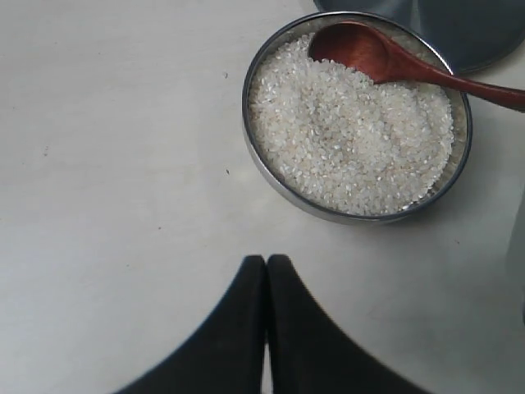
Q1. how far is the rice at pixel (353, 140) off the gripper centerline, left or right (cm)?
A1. 5.4 cm to the right or so.

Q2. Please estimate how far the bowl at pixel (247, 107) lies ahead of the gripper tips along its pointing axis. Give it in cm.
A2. 13.1 cm along the approach axis.

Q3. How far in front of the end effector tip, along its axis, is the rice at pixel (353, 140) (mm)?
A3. 135 mm forward.

